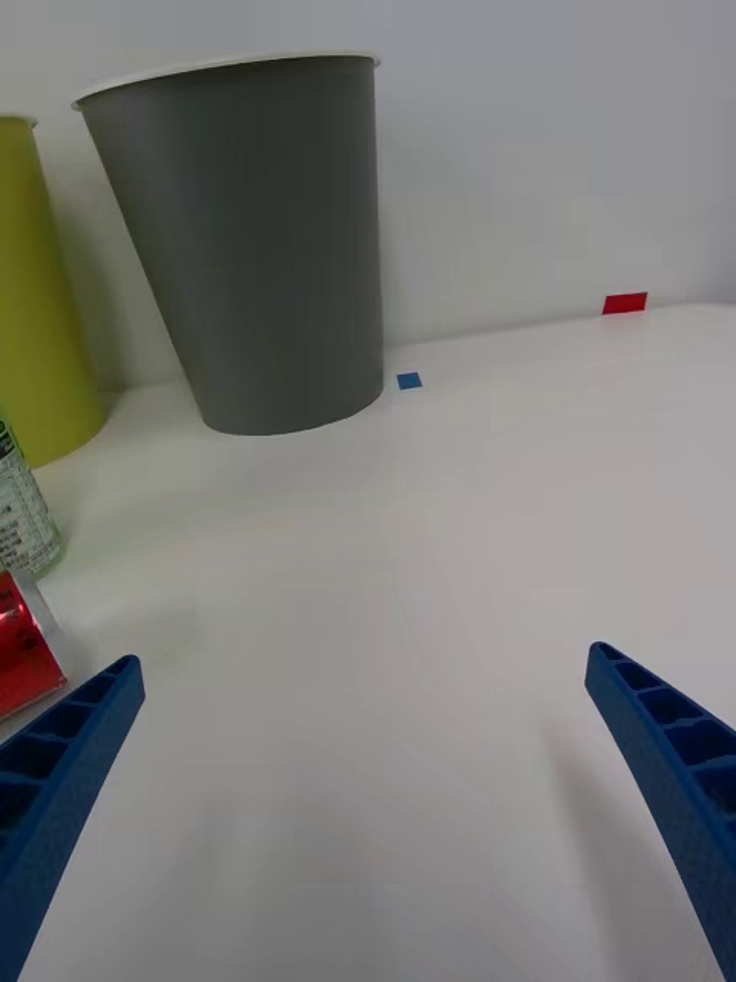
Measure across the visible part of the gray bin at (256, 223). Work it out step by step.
True size ~ 23.0 cm
Opposite edges: (224, 64), (250, 433)
Size in the image = sqrt((250 - 224)**2 + (433 - 64)**2) = 370 px
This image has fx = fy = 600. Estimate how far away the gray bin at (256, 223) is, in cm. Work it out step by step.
Depth = focal length * true size / size in the image = 600 * 23.0 / 370 = 37.3 cm
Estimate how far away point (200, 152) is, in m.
0.346
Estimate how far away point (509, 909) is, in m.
0.159
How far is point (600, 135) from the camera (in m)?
0.539
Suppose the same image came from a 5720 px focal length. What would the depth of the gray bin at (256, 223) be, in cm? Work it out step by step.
Depth = focal length * true size / size in the image = 5720 * 23.0 / 370 = 355.6 cm
